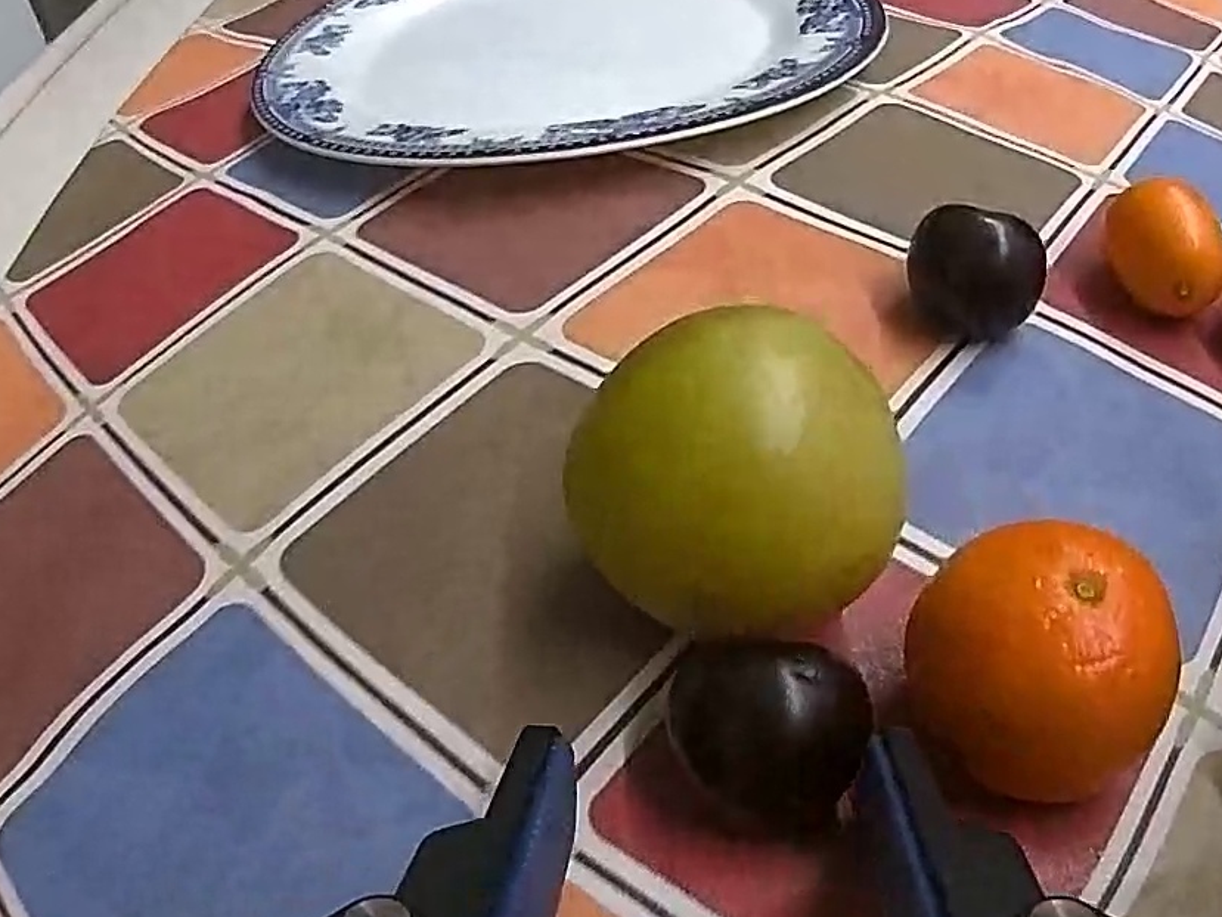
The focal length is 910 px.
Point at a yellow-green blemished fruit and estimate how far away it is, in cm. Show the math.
Position in the image: (731, 468)
Endpoints: (622, 360), (856, 594)
Size in pixels = √((856 - 622)² + (594 - 360)²) = 331 px
Actual size ≈ 4.3 cm
Depth = focal length × actual size / size in pixels = 910 × 4.3 / 331 = 11.8 cm
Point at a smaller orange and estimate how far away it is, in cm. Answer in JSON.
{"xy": [1166, 248], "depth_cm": 17.8}
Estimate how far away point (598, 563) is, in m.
0.121
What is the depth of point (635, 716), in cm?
13.4
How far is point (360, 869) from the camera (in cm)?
11.8
